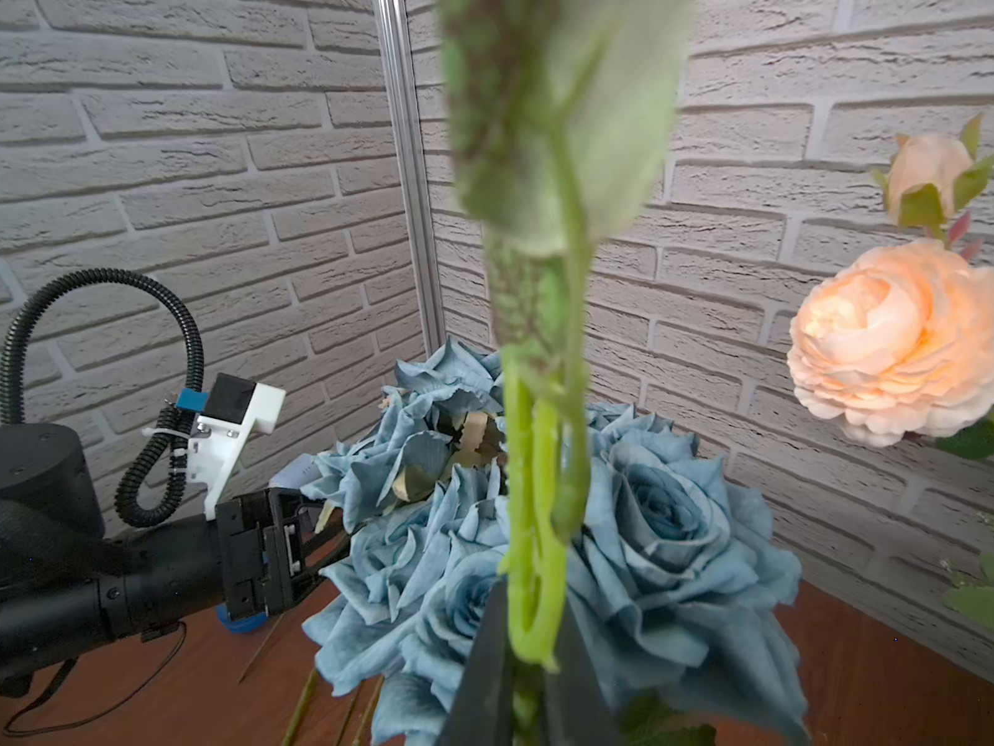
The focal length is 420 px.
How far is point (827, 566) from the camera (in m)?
0.524
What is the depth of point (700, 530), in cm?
12.1
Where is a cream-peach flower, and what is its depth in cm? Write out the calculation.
Position in the image: (904, 359)
Edge pixels: (897, 246), (927, 434)
Span in the image = √((927 − 897)² + (434 − 246)²) = 190 px
Actual span ≈ 6.9 cm
Distance = focal length × actual span ÷ span in the image = 420 × 6.9 ÷ 190 = 15.3 cm
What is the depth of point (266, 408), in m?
0.300
